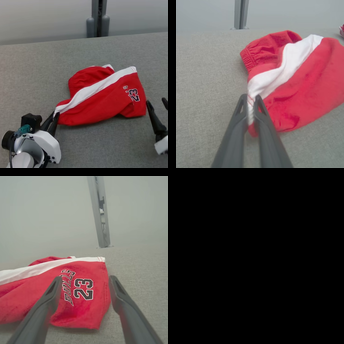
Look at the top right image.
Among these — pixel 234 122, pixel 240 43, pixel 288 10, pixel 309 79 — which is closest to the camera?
pixel 234 122

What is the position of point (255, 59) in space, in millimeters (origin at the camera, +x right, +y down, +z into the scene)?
(-8, -39, 193)

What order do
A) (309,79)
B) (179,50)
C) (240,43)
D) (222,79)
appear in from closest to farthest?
(309,79) < (222,79) < (179,50) < (240,43)

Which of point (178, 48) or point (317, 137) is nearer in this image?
point (317, 137)

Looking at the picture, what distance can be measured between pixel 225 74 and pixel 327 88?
0.152 m

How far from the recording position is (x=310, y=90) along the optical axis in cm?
14.8

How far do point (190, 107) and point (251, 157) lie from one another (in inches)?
3.97

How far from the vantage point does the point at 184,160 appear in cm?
11.9

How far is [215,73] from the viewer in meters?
0.202

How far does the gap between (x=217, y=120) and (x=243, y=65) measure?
0.112 metres

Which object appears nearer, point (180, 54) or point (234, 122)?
point (234, 122)

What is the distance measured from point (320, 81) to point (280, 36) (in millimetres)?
104

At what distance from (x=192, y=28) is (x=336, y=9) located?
0.858 m

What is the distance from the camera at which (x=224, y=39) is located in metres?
0.280

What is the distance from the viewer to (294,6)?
66.3 centimetres

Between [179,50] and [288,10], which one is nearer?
[179,50]

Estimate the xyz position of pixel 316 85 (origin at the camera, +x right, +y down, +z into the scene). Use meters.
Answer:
(0.068, 0.002, 0.151)

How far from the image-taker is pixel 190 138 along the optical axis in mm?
133

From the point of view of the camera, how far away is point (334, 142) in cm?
17.1

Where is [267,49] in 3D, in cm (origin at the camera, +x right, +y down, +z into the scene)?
(1.2, -5.8, 20.3)

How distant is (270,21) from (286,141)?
68.9 centimetres

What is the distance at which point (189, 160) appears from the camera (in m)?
0.120

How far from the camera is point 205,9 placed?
0.504 metres
